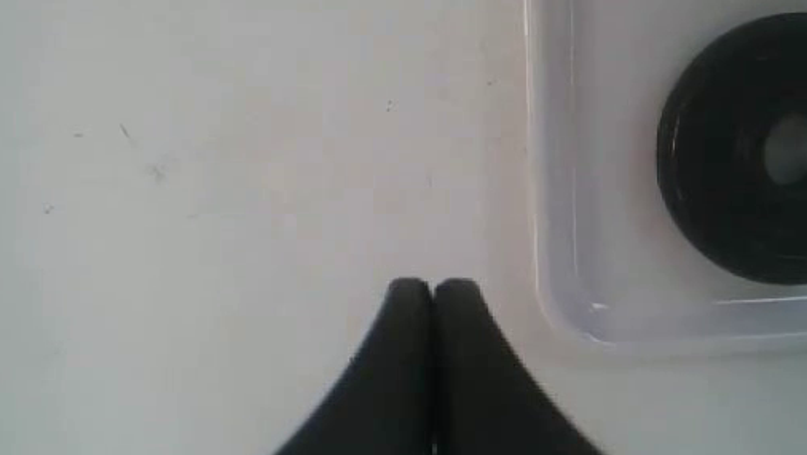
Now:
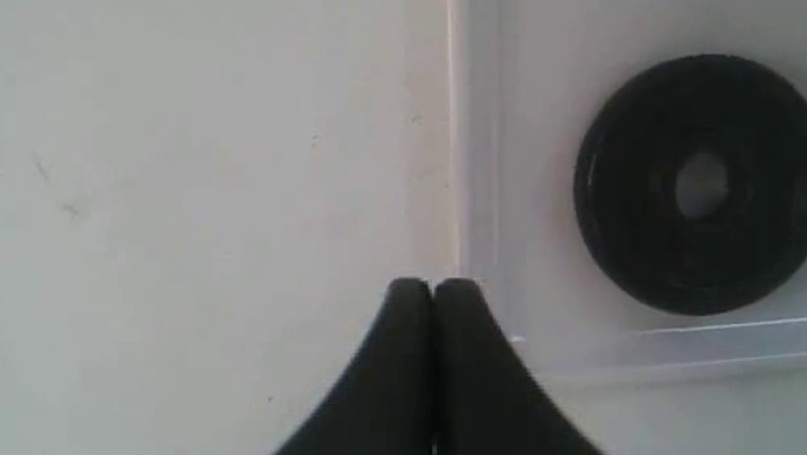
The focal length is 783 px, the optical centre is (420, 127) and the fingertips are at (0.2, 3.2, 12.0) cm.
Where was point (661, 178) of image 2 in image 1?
[750, 143]
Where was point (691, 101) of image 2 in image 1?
[780, 62]
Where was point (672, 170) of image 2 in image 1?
[760, 134]
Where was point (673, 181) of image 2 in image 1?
[762, 145]
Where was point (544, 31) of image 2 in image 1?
out of view
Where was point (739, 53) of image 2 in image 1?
out of view
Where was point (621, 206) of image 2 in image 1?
[706, 172]
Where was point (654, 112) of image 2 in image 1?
[741, 75]
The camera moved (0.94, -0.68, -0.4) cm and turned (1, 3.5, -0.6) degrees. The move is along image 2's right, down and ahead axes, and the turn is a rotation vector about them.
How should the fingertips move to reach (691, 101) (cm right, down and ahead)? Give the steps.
In image 1: (780, 62)
Lens distortion: small
Corrected for the turn = (780, 62) rotated by (-1, -3.5, 0.6) degrees = (724, 81)
Parallax in x = 724 - 691 = 33 px
Pixels from centre = 724 - 420 = 304 px
Depth = (focal length * move right - pixels from centre * move ahead) / parallax = (783 * 0.94 - 304 * (-0.4)) / 33 = (736.02 - (-121.6)) / 33 = 857.62 / 33 = 26.0 cm
Right of the camera = (x - centre x) * depth / focal length = (691 - 420) * 26.0 / 783 = 9.0 cm
Down from the camera = (y - centre y) * depth / focal length = (101 - 127) * 26.0 / 783 = -0.9 cm
From the fingertips = (right, down, depth) - fingertips = (9.0, -0.9, 26.0) - (0.2, 3.2, 12.0) = (8.8, -4.1, 14.0) cm
Between the fingers? no
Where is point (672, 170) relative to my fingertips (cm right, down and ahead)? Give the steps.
In image 1: (760, 134)
Lens distortion: small
Corrected for the turn = (760, 134) rotated by (-1, -3.5, 0.6) degrees = (704, 151)
Parallax in x = 704 - 672 = 32 px
Pixels from centre = 704 - 420 = 284 px
Depth = (focal length * move right - pixels from centre * move ahead) / parallax = (783 * 0.94 - 284 * (-0.4)) / 32 = (736.02 - (-113.6)) / 32 = 849.62 / 32 = 26.6 cm
Right of the camera = (x - centre x) * depth / focal length = (672 - 420) * 26.6 / 783 = 8.6 cm
Down from the camera = (y - centre y) * depth / focal length = (170 - 127) * 26.6 / 783 = 1.5 cm
From the fingertips = (right, down, depth) - fingertips = (8.6, 1.5, 26.6) - (0.2, 3.2, 12.0) = (8.4, -1.7, 14.6) cm
Between the fingers? no
